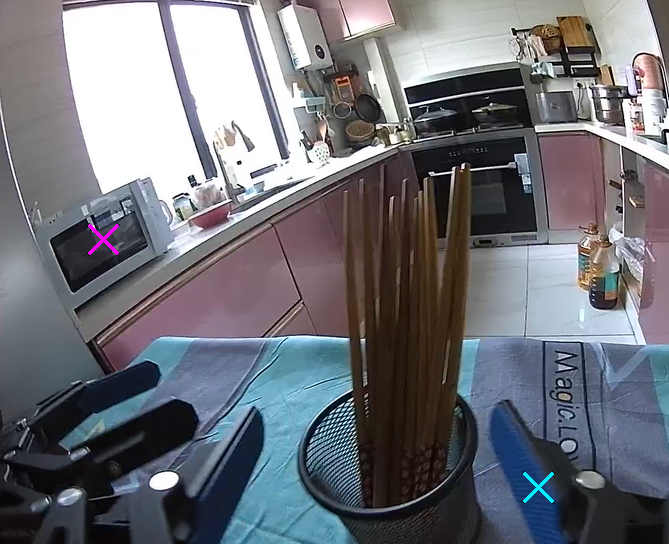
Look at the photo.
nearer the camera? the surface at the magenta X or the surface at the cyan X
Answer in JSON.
{"estimate": "surface at the cyan X"}
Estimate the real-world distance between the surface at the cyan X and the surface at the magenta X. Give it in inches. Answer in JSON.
{"estimate_in": 42.8}
